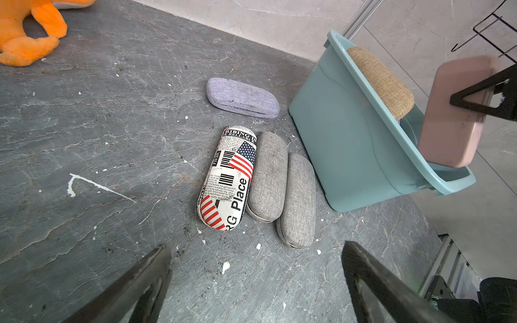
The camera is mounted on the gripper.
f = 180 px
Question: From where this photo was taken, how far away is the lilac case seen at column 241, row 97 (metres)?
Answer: roughly 0.341 metres

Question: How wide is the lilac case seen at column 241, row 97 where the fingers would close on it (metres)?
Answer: roughly 0.061 metres

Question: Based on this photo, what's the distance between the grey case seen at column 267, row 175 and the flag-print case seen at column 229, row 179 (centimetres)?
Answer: roughly 6.1 centimetres

